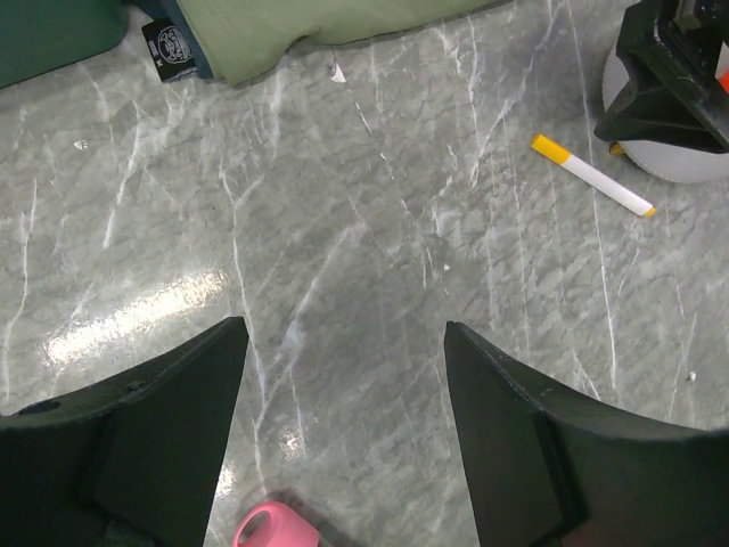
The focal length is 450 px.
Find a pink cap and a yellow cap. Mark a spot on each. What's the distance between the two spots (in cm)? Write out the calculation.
Pink cap: at (273, 527), depth ~ 25.8 cm
Yellow cap: at (551, 148), depth ~ 35.1 cm
Gap across the image ~ 31.9 cm
Depth gap = 35.1 - 25.8 = 9.3 cm
Straight-line distance = sqrt(gap across the image**2 + depth gap**2) = sqrt(31.9**2 + 9.3**2) = 33.2 cm
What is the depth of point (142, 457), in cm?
8.1
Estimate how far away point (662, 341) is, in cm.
37.5
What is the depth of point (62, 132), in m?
0.28
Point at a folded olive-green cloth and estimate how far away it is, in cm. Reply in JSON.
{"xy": [308, 29], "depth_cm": 29.2}
